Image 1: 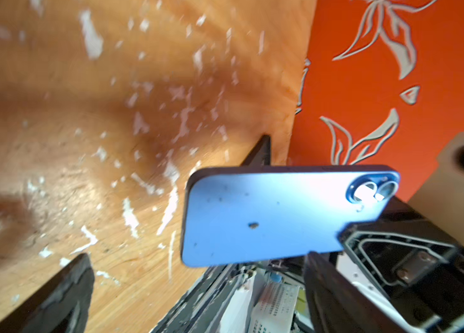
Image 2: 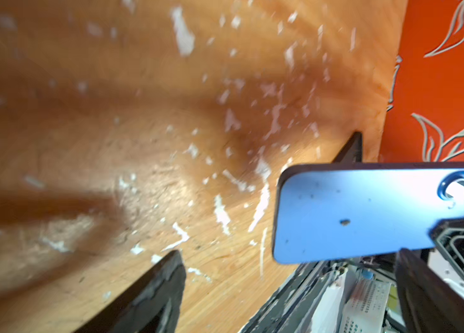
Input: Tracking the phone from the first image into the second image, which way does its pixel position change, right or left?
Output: right
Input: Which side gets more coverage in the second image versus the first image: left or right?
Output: left
